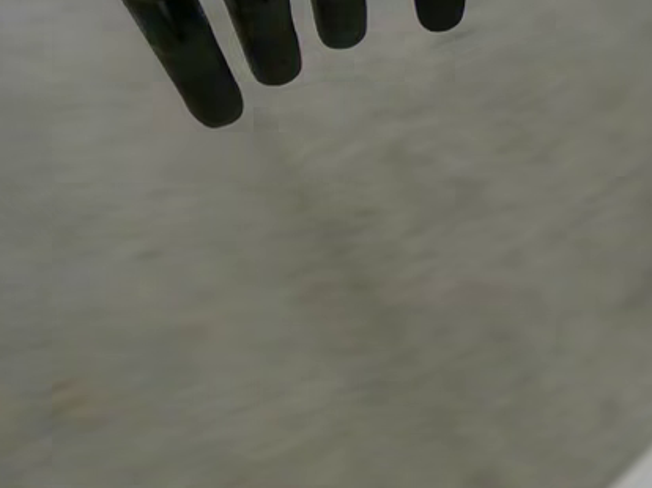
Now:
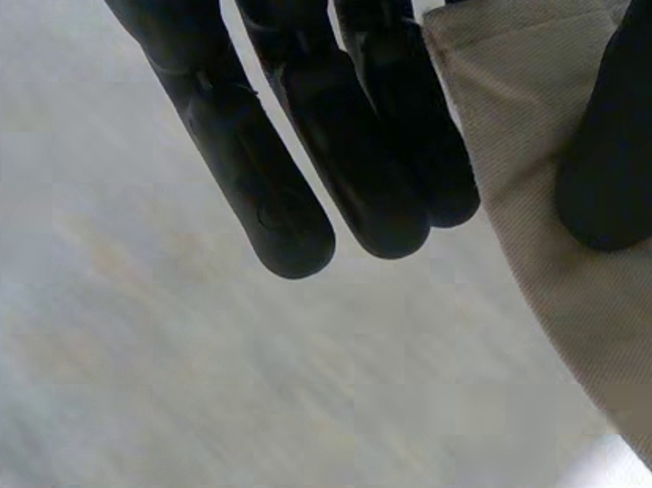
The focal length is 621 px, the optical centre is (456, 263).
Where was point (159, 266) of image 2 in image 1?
[38, 414]
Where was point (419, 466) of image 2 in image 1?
out of view
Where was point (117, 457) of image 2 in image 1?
out of view
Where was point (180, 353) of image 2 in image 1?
out of view
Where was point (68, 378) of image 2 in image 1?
out of view
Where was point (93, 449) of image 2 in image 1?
out of view
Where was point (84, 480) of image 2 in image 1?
out of view
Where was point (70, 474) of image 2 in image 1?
out of view
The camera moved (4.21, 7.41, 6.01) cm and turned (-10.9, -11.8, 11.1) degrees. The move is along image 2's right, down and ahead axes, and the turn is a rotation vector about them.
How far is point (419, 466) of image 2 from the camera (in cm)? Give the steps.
Match in image 1: out of view, so can't triangulate
Depth by eye: about 57.4 cm
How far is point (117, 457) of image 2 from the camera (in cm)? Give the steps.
Match in image 1: out of view, so can't triangulate
Depth by eye: about 52.9 cm
